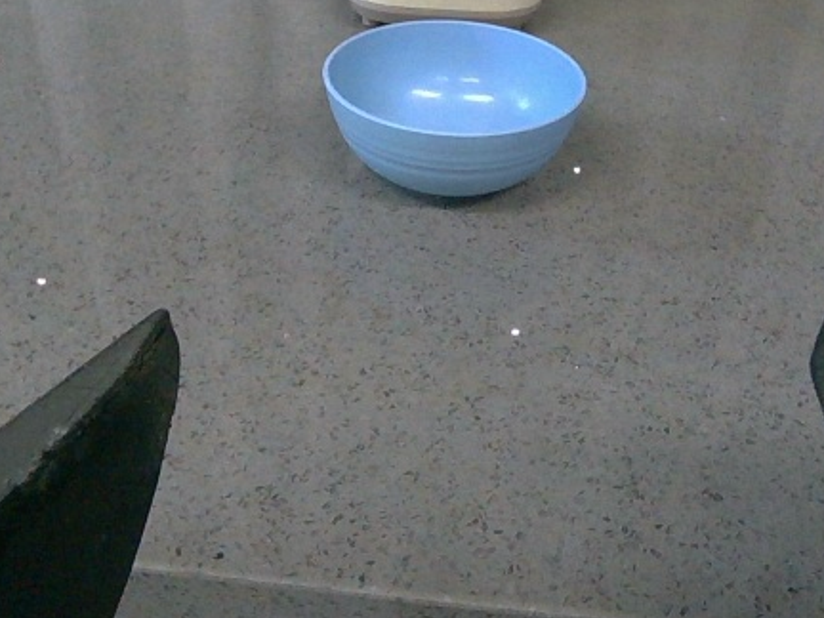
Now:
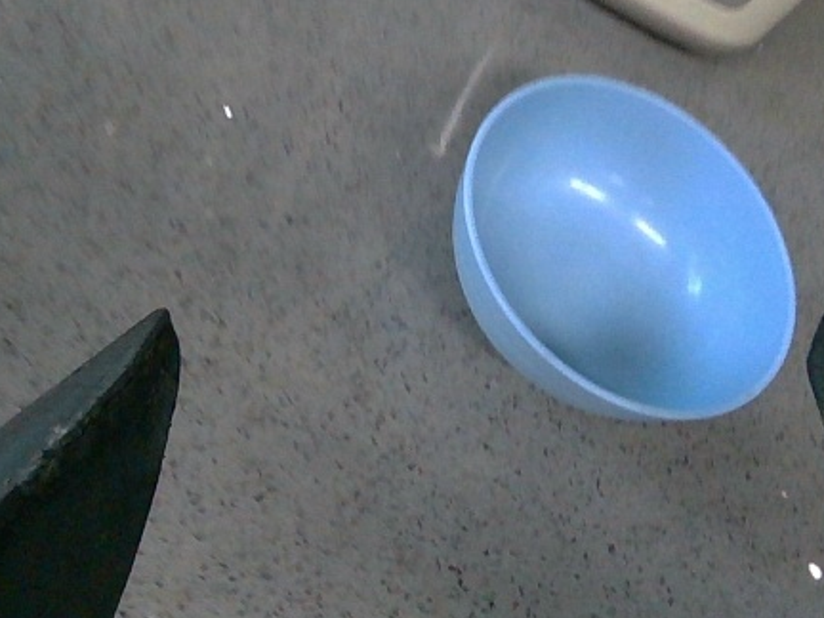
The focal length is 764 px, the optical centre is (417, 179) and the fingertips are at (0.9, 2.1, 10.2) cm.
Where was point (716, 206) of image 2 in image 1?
[521, 64]
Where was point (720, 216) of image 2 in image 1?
[524, 63]
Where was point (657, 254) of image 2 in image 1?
[496, 108]
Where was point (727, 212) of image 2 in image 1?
[528, 58]
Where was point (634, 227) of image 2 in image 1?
[474, 102]
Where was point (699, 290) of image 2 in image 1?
[531, 109]
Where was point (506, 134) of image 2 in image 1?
[351, 66]
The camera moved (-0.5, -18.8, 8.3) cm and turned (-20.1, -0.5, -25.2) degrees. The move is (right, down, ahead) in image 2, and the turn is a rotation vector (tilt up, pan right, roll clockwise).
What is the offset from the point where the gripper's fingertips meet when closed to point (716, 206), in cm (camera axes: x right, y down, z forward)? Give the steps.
Match in image 1: (521, 64)
Lens distortion: small
With the camera's turn undone = (521, 64) rotated by (20.1, 0.5, 25.2) degrees = (646, -162)
Disparity in y = -162 − 206 = -368 px
Pixels from centre = -162 − 179 = -341 px
Depth = (focal length × move down − pixels from centre × move ahead) / disparity = (764 × (-18.8) − (-341) × 8.3) / (-368) = (-14363.2 − (-2830.3)) / (-368) = -11532.9 / (-368) = 31.3 cm
Right of the camera = (x − centre x) × depth / focal length = (716 − 417) × 31.3 / 764 = 12.2 cm
Down from the camera = (y − centre y) × depth / focal length = (206 − 179) × 31.3 / 764 = 1.1 cm
Offset = (right, down, depth) − fingertips = (12.2, 1.1, 31.3) − (0.9, 2.1, 10.2) = (11.3, -1.0, 21.1) cm
Between the fingers? no
